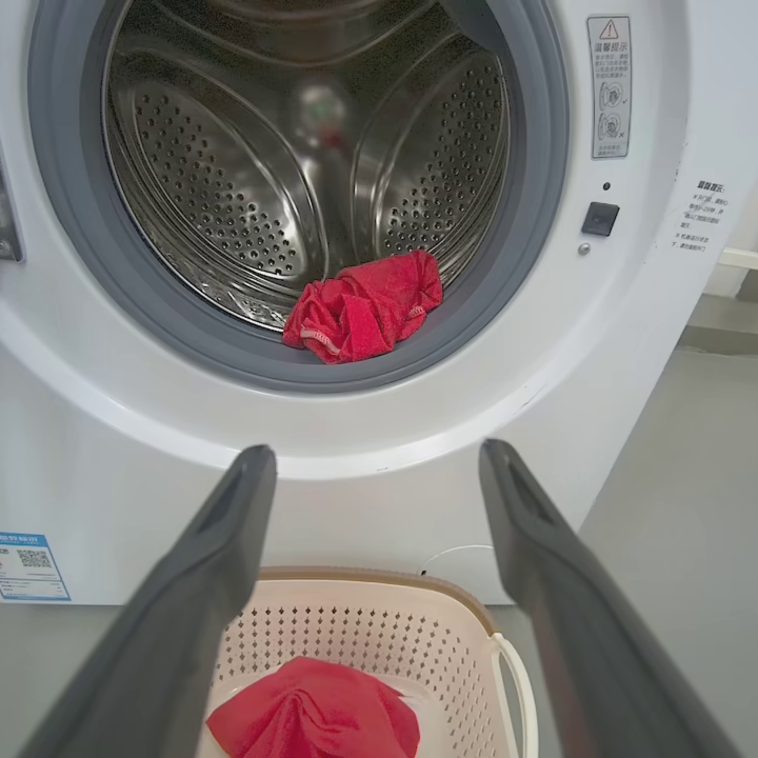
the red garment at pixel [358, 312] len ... 0.137 m
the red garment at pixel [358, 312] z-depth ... 0.409 m
